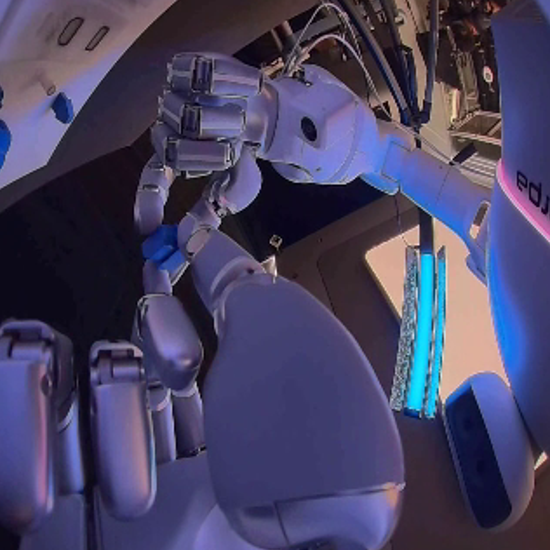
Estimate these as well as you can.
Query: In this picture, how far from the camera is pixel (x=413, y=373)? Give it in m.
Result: ~0.552 meters
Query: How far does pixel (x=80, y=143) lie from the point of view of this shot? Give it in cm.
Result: ~28.8 centimeters
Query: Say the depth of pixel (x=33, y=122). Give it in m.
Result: ~0.135 meters
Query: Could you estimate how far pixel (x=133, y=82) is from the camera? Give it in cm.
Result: ~26.9 centimeters
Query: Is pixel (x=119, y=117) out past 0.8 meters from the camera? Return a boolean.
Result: false
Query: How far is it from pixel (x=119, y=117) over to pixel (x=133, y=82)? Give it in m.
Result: ~0.109 meters
